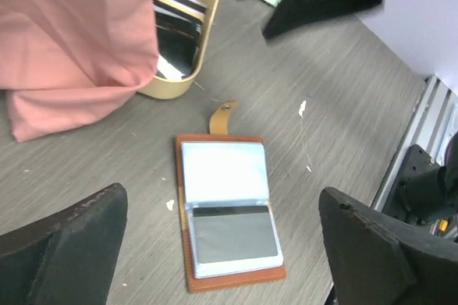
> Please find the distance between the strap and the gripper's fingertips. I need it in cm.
About 23.9 centimeters.
